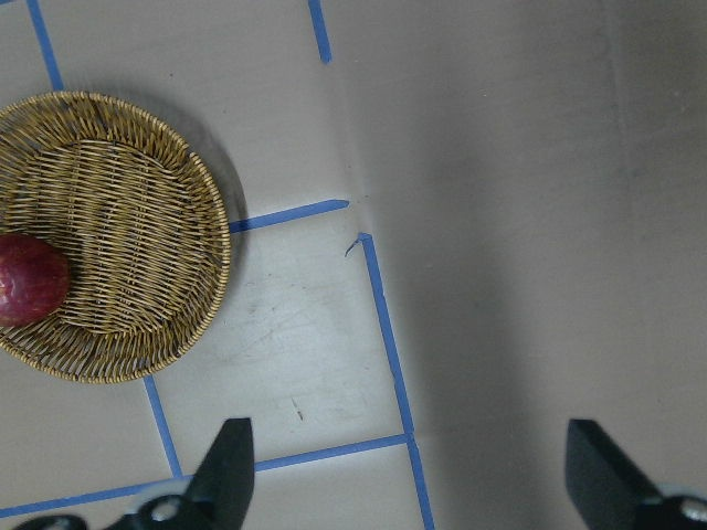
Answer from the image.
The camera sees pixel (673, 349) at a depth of 19 in.
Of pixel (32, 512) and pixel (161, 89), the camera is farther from pixel (32, 512).
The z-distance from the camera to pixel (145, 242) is 18 in.
